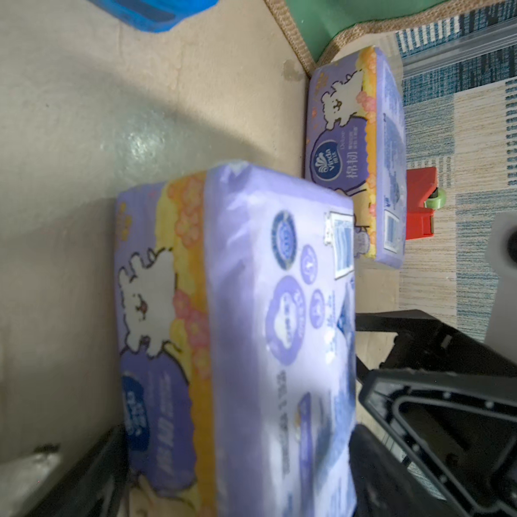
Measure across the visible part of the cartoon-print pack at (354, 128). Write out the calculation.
Physical size ≈ 12.1 cm
Opposite edges: (354, 54), (356, 254)
Size in the image = √((356 - 354)² + (254 - 54)²) = 200 px
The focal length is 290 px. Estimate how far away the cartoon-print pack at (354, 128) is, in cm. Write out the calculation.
Distance from the camera = focal length · physical size / size in the image = 290 · 12.1 / 200 = 17.5 cm
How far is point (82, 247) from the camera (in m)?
0.09
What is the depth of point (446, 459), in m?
0.13
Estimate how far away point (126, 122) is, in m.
0.10
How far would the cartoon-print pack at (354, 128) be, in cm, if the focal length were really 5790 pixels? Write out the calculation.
Distance from the camera = focal length · physical size / size in the image = 5790 · 12.1 / 200 = 350.3 cm
